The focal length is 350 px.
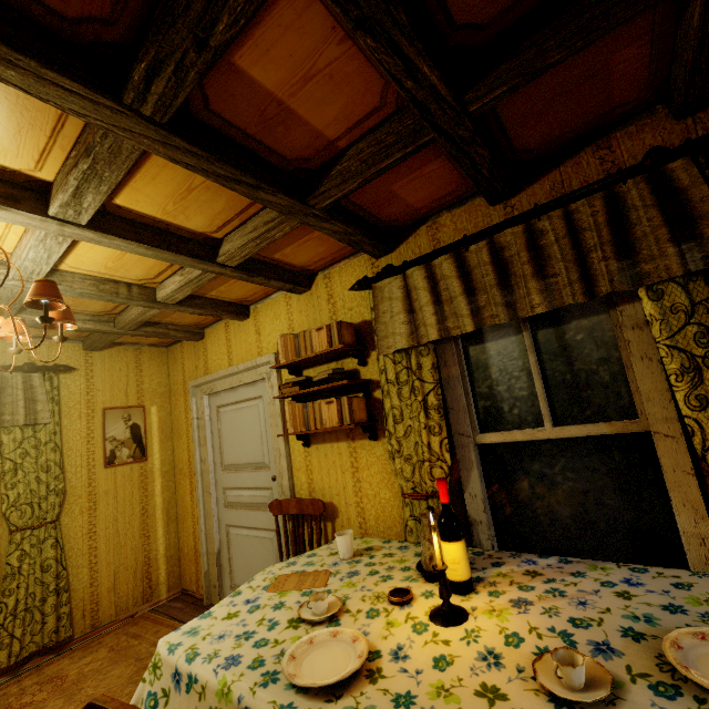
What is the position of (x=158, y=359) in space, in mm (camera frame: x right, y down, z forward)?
(-2448, 62, 4438)

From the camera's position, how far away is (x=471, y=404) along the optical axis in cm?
219

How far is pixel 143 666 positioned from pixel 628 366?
3982mm

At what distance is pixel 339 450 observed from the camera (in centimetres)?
277

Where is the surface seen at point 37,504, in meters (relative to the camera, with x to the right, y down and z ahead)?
(-2.87, 1.36, 3.21)

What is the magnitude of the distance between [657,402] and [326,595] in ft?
5.71

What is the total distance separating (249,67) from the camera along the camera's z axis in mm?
1235

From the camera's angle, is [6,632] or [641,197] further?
[6,632]

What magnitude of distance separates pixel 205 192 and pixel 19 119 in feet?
2.30

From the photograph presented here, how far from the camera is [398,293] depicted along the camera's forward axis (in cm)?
226

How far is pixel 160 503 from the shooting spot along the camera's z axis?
409cm

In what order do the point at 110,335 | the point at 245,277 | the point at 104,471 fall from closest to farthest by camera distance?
the point at 245,277, the point at 110,335, the point at 104,471

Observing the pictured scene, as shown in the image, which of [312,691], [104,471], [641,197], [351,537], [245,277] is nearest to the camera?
[312,691]

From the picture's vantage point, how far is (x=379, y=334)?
91.9 inches

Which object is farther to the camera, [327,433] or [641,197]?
[327,433]

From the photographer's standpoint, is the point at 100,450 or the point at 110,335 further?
the point at 100,450

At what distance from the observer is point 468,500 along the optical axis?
2119mm

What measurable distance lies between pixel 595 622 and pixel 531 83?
206cm

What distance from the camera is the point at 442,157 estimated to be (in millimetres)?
1839

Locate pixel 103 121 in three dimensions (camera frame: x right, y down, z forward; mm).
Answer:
(-862, -801, 1218)

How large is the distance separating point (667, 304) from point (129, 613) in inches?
201

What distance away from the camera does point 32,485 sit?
10.5 ft

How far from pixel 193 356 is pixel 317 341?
222 cm
